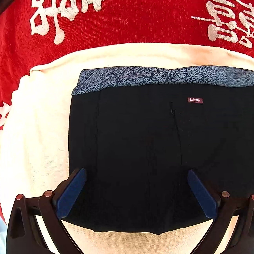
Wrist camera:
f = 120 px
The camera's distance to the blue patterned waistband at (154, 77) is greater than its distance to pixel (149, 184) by 29 mm.
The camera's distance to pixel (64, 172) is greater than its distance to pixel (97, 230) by 30 mm.
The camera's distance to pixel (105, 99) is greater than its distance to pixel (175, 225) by 51 mm.
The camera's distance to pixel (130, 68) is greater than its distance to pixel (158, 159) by 29 mm.
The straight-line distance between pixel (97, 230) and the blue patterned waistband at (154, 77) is 187 mm.
